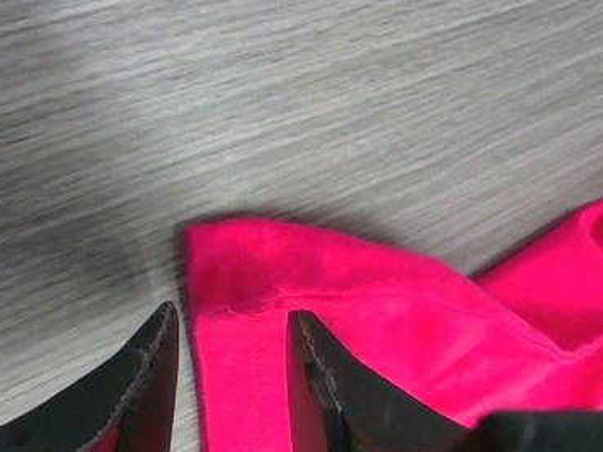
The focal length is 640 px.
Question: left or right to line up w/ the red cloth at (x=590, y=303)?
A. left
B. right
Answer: B.

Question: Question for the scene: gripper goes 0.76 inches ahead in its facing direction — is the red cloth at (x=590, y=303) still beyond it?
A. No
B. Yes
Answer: B.

